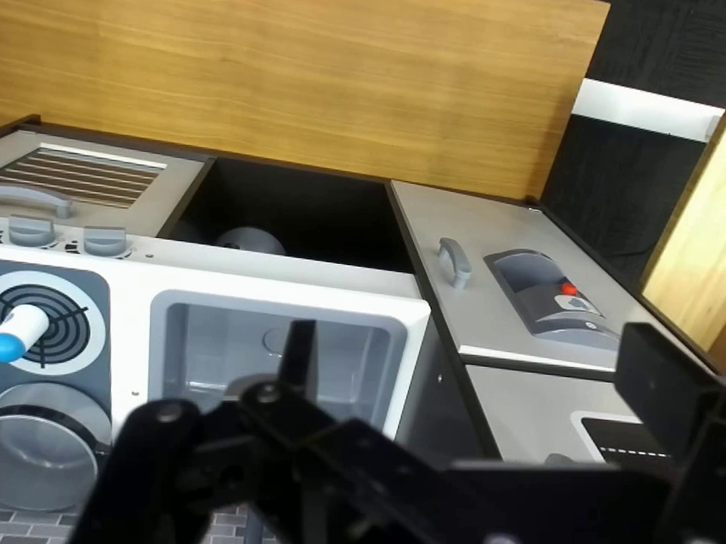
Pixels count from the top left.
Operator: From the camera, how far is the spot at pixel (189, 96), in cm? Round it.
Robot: 95
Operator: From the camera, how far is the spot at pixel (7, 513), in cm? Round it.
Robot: 58
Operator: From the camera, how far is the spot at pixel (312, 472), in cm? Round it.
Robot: 9
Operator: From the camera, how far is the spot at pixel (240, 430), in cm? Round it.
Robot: 11
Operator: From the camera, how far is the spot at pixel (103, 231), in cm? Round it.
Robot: 55
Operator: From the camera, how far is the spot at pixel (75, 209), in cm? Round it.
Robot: 64
